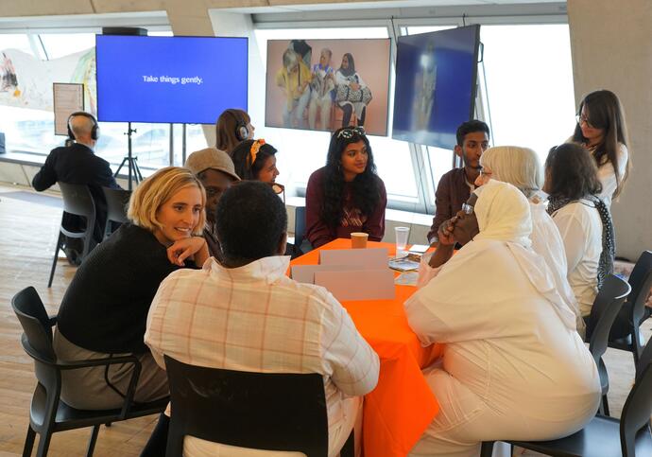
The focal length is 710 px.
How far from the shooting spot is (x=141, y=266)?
253cm

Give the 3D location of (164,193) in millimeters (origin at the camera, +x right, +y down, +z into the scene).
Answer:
(-619, -134, 2715)

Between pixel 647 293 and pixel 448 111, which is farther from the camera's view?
pixel 448 111

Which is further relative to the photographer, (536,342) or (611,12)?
(611,12)

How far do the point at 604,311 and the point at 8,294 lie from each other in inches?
182

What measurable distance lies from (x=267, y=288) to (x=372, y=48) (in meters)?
5.37

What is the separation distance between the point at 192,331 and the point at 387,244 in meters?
2.20

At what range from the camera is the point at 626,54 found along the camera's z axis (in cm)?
493

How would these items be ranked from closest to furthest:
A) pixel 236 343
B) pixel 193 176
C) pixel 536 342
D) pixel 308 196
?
pixel 236 343 < pixel 536 342 < pixel 193 176 < pixel 308 196

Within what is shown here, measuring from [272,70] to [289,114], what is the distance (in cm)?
53

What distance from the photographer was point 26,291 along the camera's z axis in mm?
2576

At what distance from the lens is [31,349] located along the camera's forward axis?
240cm

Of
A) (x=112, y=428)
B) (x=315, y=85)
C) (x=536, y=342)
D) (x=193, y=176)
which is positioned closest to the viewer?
(x=536, y=342)

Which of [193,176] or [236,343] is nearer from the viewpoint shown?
[236,343]

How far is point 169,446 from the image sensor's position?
206cm

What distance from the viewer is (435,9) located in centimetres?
658

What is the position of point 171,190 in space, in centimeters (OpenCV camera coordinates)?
(-60, -15, 274)

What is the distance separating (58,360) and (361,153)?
232 cm

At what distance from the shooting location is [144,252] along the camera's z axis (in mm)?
2547

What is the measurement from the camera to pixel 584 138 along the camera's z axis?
14.2 feet

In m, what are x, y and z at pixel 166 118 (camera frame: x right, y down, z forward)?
(-1.52, -1.04, 6.73)

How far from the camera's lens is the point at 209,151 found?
12.0 feet

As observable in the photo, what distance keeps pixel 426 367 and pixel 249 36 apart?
19.9 feet
